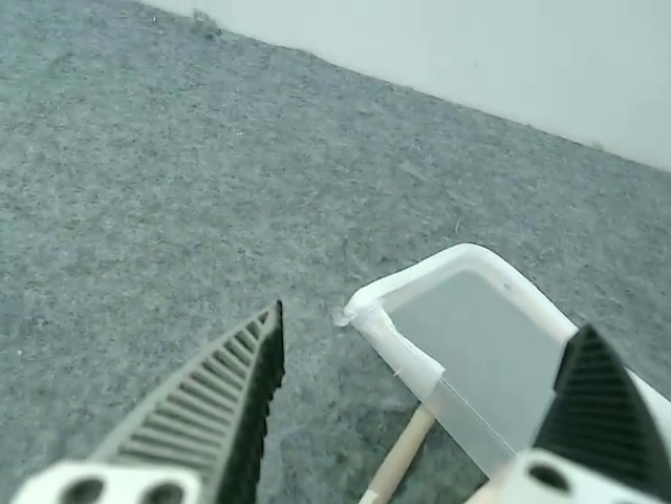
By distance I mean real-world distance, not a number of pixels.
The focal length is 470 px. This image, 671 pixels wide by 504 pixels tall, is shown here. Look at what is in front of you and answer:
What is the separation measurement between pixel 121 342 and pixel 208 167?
0.137 metres

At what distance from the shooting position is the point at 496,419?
237 mm

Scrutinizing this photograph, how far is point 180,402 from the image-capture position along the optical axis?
92mm

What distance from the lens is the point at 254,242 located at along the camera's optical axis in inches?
11.45

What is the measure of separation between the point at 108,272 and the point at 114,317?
0.029 metres

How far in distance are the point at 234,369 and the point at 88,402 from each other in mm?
149

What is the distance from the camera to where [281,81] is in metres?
0.400

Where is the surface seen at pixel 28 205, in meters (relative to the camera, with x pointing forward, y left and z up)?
(0.274, 0.177, 0.030)

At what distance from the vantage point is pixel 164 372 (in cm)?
23.0

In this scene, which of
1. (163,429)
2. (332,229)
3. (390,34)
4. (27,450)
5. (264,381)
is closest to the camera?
(163,429)

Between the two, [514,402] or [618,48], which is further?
[618,48]

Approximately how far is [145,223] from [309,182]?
113 millimetres

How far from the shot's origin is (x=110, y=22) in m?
0.404

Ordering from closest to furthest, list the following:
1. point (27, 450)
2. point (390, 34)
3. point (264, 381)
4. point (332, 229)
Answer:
1. point (264, 381)
2. point (27, 450)
3. point (332, 229)
4. point (390, 34)

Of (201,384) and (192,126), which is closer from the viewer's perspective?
(201,384)

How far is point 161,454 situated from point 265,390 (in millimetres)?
31

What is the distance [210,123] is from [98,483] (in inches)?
12.38

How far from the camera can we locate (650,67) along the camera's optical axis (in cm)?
38.4

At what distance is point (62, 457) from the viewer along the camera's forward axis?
199 millimetres

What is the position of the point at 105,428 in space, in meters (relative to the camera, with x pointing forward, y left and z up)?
(0.210, 0.101, -0.076)

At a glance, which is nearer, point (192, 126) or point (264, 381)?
point (264, 381)

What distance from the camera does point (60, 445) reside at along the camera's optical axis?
202 mm

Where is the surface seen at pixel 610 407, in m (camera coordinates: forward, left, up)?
(0.094, -0.055, -0.030)
